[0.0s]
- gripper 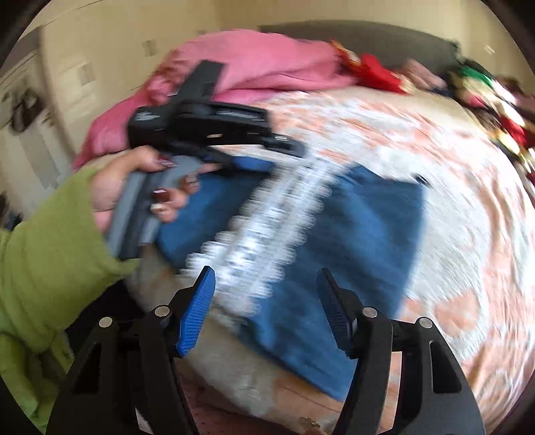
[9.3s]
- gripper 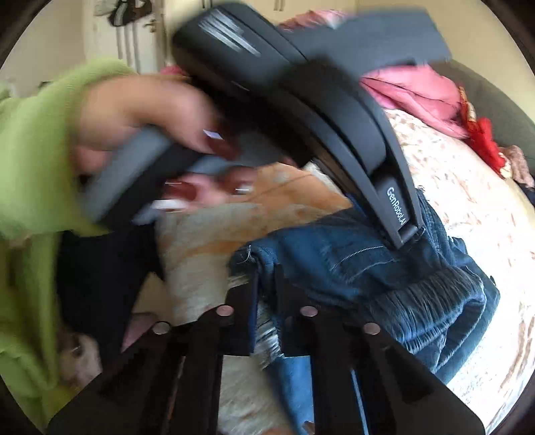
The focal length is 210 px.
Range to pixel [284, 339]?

7.3 cm

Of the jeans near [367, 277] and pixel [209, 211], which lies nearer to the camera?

the jeans near [367, 277]

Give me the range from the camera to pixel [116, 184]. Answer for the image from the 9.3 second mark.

7.6 cm

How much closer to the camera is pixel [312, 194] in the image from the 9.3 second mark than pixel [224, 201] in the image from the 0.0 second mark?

3.7 cm

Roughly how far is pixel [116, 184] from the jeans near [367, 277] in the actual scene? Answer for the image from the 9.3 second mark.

14.7 cm

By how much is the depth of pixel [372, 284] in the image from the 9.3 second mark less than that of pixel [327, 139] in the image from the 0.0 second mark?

23.3 cm

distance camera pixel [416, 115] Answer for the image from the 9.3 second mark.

50.8 cm

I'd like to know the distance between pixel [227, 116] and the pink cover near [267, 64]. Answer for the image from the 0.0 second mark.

57.4 cm

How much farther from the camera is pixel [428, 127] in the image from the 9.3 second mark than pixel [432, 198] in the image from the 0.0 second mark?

25.2 cm

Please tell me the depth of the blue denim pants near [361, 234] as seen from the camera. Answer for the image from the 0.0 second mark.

17.7 cm

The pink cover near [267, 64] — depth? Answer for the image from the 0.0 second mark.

53.0 cm

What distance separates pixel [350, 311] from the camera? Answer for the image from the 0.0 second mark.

7.6 cm

